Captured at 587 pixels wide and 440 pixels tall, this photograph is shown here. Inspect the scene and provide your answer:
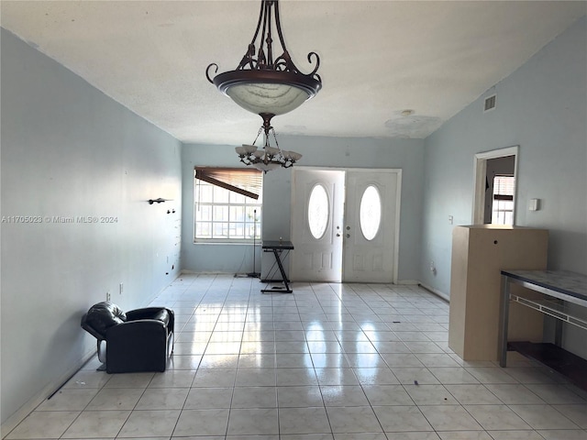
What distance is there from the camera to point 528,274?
10.6ft

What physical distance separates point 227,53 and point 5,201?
2.10m

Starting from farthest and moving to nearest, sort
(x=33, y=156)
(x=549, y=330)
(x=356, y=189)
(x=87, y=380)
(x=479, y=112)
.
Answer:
1. (x=356, y=189)
2. (x=479, y=112)
3. (x=549, y=330)
4. (x=87, y=380)
5. (x=33, y=156)

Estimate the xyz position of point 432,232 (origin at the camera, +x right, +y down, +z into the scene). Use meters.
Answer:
(2.23, 0.20, 6.20)

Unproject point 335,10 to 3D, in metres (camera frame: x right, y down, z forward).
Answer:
(0.32, -1.60, 2.95)

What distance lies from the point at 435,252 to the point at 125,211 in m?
4.52

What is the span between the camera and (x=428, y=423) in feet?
8.32

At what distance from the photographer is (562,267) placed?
3443 millimetres

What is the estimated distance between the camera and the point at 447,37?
3451mm

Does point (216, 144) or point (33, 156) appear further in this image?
point (216, 144)

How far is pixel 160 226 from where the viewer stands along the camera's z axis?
5.61 m

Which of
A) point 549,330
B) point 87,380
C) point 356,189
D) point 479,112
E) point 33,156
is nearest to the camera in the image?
point 33,156

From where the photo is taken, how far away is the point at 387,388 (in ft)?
9.85

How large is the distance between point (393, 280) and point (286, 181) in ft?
8.48

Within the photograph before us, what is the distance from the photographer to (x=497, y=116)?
4.51 metres

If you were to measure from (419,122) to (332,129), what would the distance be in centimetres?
134

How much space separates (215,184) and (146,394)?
4.79 m

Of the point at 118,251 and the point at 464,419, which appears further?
the point at 118,251

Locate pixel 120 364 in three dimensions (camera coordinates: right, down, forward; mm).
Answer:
(-1405, 1174, 3133)

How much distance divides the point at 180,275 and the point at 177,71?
4240 mm

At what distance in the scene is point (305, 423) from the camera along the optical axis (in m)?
2.51

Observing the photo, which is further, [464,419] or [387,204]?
[387,204]

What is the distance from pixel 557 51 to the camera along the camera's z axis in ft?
11.7
